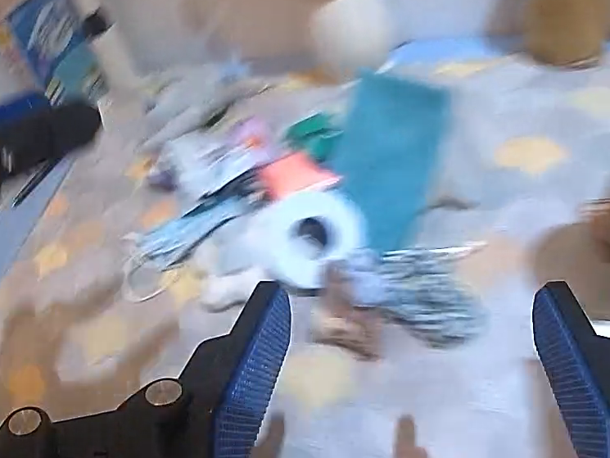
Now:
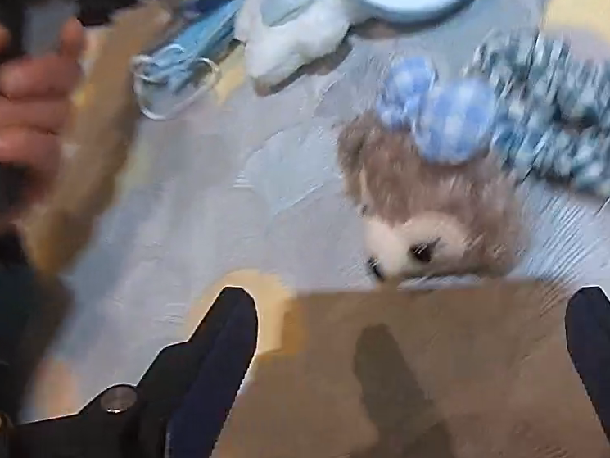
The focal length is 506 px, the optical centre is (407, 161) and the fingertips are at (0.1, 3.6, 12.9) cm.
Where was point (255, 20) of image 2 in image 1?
[212, 264]
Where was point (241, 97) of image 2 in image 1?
[191, 306]
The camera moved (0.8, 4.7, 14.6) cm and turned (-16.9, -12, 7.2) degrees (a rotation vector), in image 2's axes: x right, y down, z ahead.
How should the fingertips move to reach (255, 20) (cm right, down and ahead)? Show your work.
In image 1: (212, 264)
Lens distortion: too large to triangulate
Estimated depth ≈ 22.6 cm
Right of the camera ≈ -7.2 cm
Down from the camera ≈ -6.7 cm
Offset = (right, down, depth) - fingertips = (-7.2, -6.7, 22.6) - (0.1, 3.6, 12.9) = (-7.3, -10.3, 9.7) cm
Would closing now pinch that exact spot? no
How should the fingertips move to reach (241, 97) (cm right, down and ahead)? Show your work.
In image 1: (191, 306)
Lens distortion: too large to triangulate
Estimated depth ≈ 24.7 cm
Right of the camera ≈ -8.5 cm
Down from the camera ≈ -3.3 cm
Offset = (right, down, depth) - fingertips = (-8.5, -3.3, 24.7) - (0.1, 3.6, 12.9) = (-8.6, -6.9, 11.8) cm
Would closing now pinch that exact spot? no
